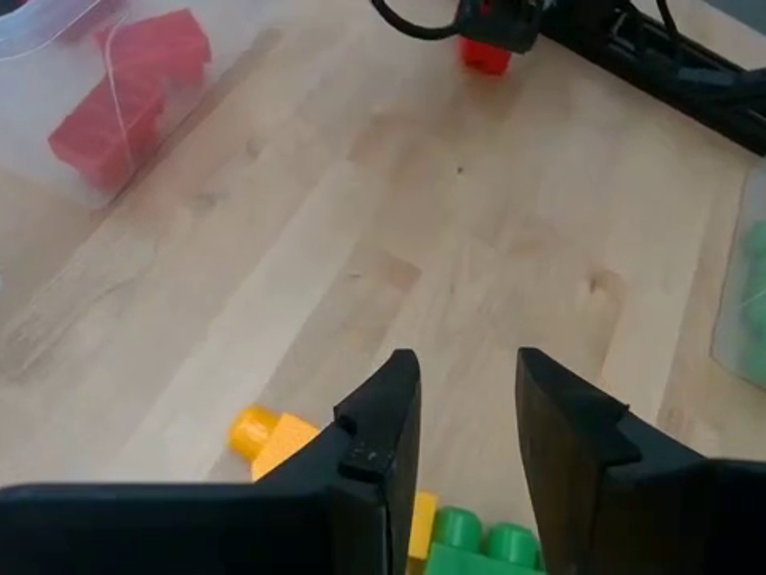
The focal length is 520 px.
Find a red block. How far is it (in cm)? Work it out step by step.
Location: (495, 61)
Edge pixels: (459, 49), (508, 65)
Span in the image = √((508 − 459)² + (65 − 49)²) = 52 px
Actual span ≈ 4.4 cm
Depth = focal length × actual span ÷ span in the image = 520 × 4.4 ÷ 52 = 44.0 cm
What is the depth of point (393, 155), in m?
0.39
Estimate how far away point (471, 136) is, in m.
0.41
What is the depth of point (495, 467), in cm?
31.4
